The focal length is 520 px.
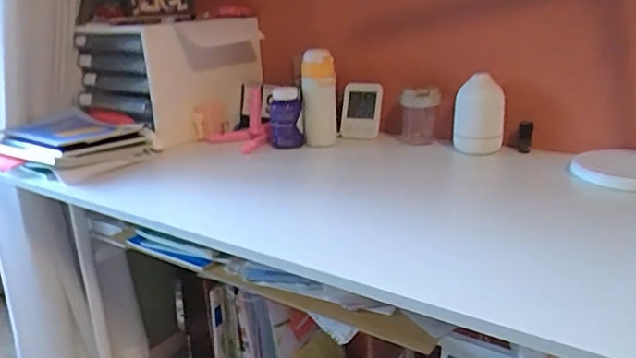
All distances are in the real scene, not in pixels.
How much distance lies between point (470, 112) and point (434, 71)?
0.205 m

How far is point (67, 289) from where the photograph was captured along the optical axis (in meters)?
1.291

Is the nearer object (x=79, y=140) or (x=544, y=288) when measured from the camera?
(x=544, y=288)

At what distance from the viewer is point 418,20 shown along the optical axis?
2.967 ft

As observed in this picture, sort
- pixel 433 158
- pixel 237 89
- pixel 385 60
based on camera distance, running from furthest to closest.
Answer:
1. pixel 237 89
2. pixel 385 60
3. pixel 433 158

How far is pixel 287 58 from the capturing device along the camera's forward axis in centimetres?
128.8

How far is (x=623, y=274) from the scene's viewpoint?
84.3 centimetres

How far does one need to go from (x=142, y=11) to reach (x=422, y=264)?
82.0 centimetres

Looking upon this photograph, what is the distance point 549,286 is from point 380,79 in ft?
1.905

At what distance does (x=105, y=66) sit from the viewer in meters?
1.171

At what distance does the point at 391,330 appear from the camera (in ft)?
2.367

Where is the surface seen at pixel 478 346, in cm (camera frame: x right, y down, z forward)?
(20.7, 21.6, 67.5)

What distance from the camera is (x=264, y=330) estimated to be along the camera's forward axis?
1.207 metres

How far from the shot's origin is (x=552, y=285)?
36.22 inches

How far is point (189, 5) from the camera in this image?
4.053 ft

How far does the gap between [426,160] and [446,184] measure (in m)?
0.063

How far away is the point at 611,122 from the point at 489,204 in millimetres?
413

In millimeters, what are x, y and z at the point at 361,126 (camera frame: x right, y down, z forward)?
(93, -110, 1108)

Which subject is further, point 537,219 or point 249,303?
point 249,303

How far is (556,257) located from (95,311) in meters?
1.075

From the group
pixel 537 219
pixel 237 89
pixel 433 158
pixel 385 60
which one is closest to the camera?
pixel 537 219

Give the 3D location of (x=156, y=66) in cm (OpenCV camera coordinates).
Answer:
(-35.1, -24.4, 114.0)

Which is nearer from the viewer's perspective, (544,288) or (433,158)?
(544,288)
